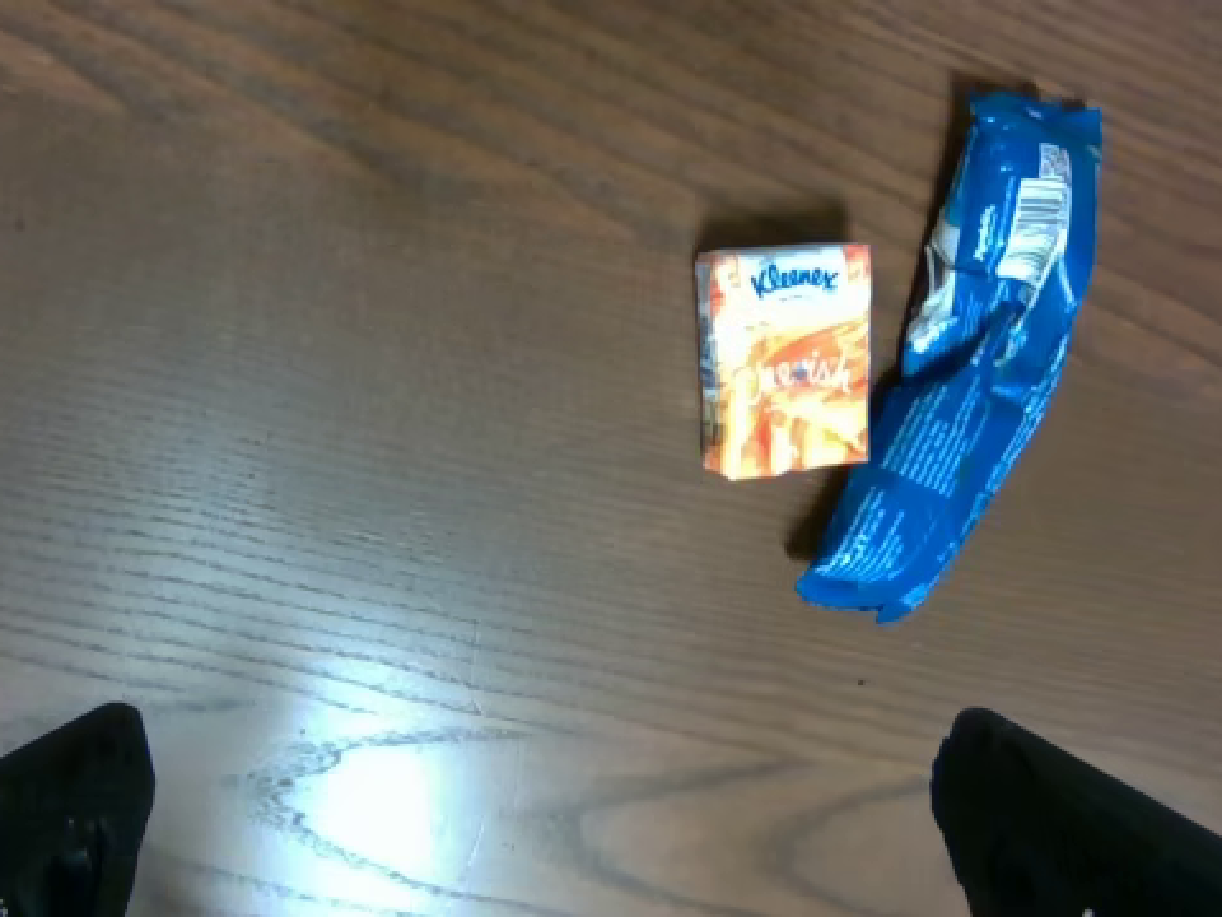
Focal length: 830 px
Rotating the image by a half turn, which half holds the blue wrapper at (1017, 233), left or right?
Left.
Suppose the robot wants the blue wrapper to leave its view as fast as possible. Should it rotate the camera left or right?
Left.
